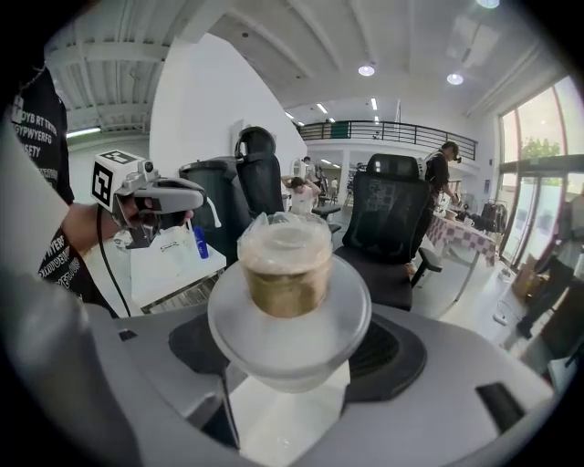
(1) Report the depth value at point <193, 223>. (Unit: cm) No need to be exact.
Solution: roughly 110 centimeters
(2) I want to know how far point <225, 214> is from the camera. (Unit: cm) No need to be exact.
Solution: roughly 102 centimeters
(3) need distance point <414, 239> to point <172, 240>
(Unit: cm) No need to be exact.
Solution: roughly 178 centimeters
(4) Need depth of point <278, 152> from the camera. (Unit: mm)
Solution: roughly 3109 millimeters
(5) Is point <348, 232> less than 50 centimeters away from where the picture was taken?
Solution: no
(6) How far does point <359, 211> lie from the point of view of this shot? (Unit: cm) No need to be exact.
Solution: roughly 93 centimeters
